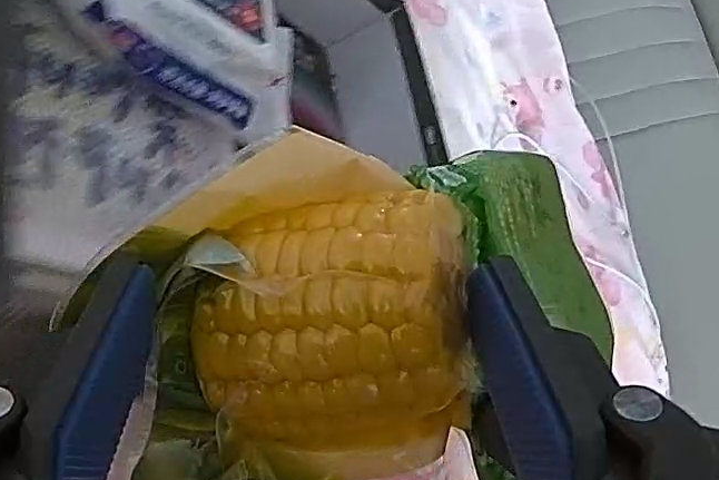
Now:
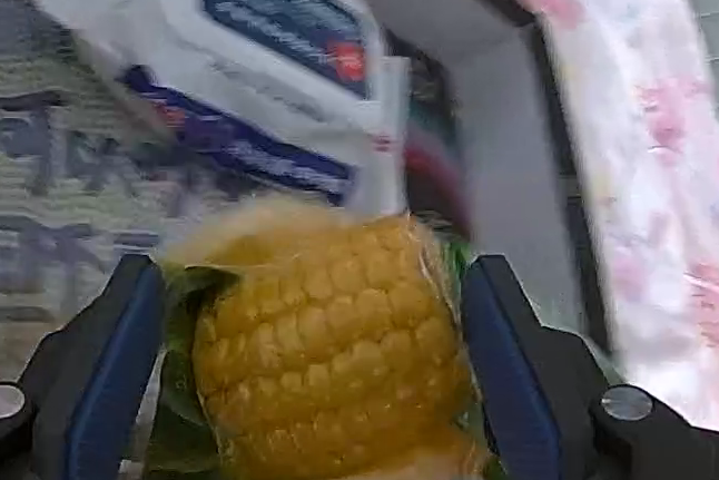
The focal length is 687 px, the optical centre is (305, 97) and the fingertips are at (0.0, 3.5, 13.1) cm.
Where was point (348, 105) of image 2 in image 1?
[249, 45]
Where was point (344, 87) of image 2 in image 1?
[246, 32]
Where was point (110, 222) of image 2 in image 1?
[74, 119]
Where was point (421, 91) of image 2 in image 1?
[303, 61]
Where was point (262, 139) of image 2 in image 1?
[185, 67]
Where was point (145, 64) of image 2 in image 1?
out of view
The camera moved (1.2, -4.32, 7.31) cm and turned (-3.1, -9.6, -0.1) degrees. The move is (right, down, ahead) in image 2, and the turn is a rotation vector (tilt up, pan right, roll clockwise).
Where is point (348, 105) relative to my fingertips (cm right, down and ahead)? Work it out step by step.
Match in image 1: (249, 45)
Lens distortion: small
Corrected for the turn = (249, 45) rotated by (3.1, 9.6, 0.1) degrees = (365, 7)
Shift in y = 7 - 105 = -98 px
Pixels from centre = 7 - 97 = -90 px
Depth = (focal length * move down - pixels from centre * move ahead) / shift = (687 * (-4.32) - (-90) * 7.31) / (-98) = (-2967.84 - (-657.9)) / (-98) = -2309.94 / (-98) = 23.6 cm
Right of the camera = (x - centre x) * depth / focal length = (348 - 305) * 23.6 / 687 = 1.5 cm
Down from the camera = (y - centre y) * depth / focal length = (105 - 97) * 23.6 / 687 = 0.3 cm
From the fingertips = (right, down, depth) - fingertips = (1.5, 0.3, 23.6) - (0.0, 3.5, 13.1) = (1.5, -3.2, 10.5) cm
Would the fingertips close on that exact spot? no
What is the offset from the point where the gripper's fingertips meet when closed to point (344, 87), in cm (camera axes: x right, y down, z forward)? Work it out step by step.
Match in image 1: (246, 32)
Lens distortion: small
Corrected for the turn = (246, 32) rotated by (3.1, 9.6, 0.1) degrees = (362, -6)
Shift in y = -6 - 87 = -93 px
Pixels from centre = -6 - 97 = -103 px
Depth = (focal length * move down - pixels from centre * move ahead) / shift = (687 * (-4.32) - (-103) * 7.31) / (-93) = (-2967.84 - (-752.93)) / (-93) = -2214.91 / (-93) = 23.8 cm
Right of the camera = (x - centre x) * depth / focal length = (344 - 305) * 23.8 / 687 = 1.4 cm
Down from the camera = (y - centre y) * depth / focal length = (87 - 97) * 23.8 / 687 = -0.3 cm
From the fingertips = (right, down, depth) - fingertips = (1.4, -0.3, 23.8) - (0.0, 3.5, 13.1) = (1.4, -3.8, 10.7) cm
Would the fingertips close on that exact spot? no
